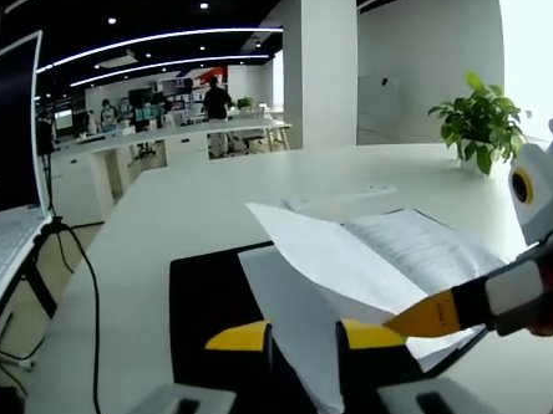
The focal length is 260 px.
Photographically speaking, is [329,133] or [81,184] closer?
[81,184]

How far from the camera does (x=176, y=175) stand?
88.8cm

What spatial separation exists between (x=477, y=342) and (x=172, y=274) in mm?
414

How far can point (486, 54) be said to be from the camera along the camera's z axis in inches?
63.47

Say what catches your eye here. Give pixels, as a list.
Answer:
- page (330,272)

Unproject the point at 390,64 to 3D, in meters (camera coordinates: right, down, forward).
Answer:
(1.502, -1.957, 2.932)

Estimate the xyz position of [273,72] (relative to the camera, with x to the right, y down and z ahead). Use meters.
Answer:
(-0.130, -3.115, 5.534)

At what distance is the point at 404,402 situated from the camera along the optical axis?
0.159 feet

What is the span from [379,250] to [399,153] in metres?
0.858

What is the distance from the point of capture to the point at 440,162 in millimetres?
926

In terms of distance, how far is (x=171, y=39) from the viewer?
477.0cm

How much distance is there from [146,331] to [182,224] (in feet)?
0.939

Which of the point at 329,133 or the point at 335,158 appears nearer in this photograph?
the point at 335,158

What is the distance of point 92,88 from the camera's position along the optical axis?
4976 mm

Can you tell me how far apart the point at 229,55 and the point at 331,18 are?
429.6cm

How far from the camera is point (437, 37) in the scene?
2.122 meters

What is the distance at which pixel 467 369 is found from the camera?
6.65 inches

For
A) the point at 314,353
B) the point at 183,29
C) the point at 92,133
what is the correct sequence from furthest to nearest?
the point at 92,133 → the point at 183,29 → the point at 314,353
